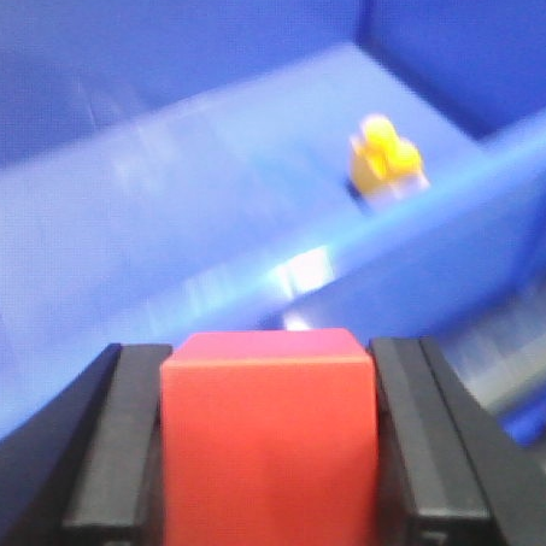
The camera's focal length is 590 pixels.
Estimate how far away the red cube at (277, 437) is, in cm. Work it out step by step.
Real span ≈ 3.4 cm
Opposite edges: (163, 437), (377, 437)
Apparent span = 377 - 163 = 214 px
Distance = focal length × real span / apparent span = 590 × 3.4 / 214 = 9.4 cm
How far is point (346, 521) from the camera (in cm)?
9.7
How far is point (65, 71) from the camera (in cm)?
48.8
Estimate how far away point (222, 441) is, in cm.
9.6
